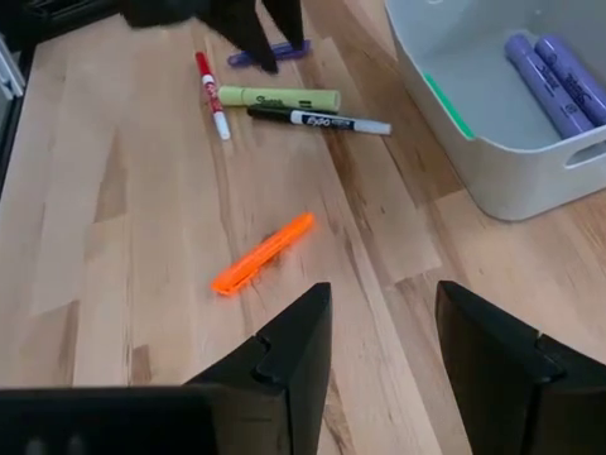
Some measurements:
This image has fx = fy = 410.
Tell me if the point at (x=111, y=300) is farther away than the point at (x=596, y=233). Answer in JSON. Answer: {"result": true}
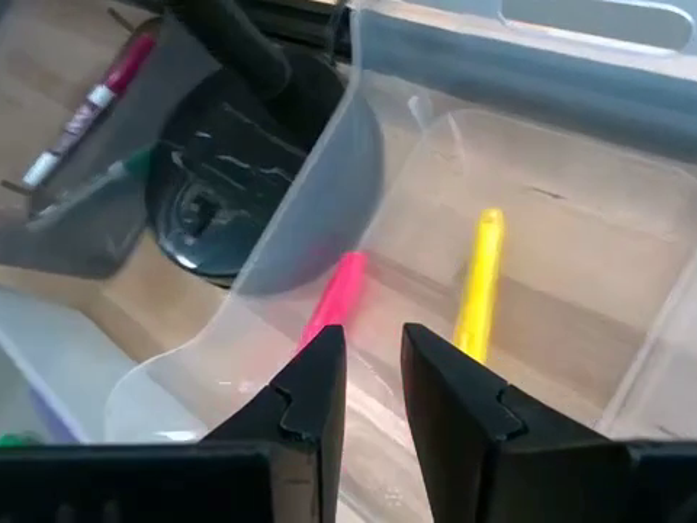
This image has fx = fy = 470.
Tell me if the point at (x=100, y=279) is farther away than the point at (x=471, y=47). Answer in JSON. Answer: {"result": true}
